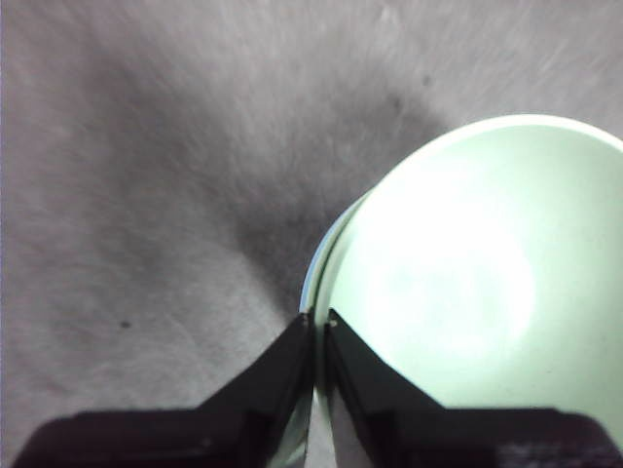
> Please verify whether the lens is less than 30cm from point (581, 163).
Yes.
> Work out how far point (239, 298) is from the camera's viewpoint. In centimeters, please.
24.3cm.
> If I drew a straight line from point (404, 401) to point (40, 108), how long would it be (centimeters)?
25.1cm.
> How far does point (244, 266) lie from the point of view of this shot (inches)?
9.7in.
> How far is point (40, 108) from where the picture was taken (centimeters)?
24.1cm.
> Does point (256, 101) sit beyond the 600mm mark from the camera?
No.
